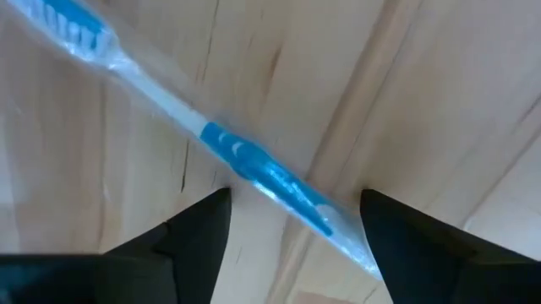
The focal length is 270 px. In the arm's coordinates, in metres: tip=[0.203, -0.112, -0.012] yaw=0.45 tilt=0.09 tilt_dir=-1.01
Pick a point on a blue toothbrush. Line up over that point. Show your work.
Blue toothbrush: at (246, 163)
Where the gripper would land: (297, 199)
Offset right in the picture ~ -0.019 m
Offset up in the picture ~ 0.017 m
Picture right, in the arm's axes = (cos(yaw), sin(yaw)) = (cos(0.45), sin(0.45)) = (0.900, 0.435)
Picture up, in the arm's axes = (-sin(yaw), cos(yaw)) = (-0.435, 0.900)
Move = offset right * picture right + offset up * picture up = -0.019 * (0.900, 0.435) + 0.017 * (-0.435, 0.900) = (-0.024, 0.007) m
New position = tip + move = (0.203, -0.112) + (-0.024, 0.007) = (0.179, -0.105) m
Distance to move = sqrt((-0.024)**2 + 0.007**2) = 0.025 m
Lined up before the move (within 0.02 m)? 0.025 >= 0.02, so no
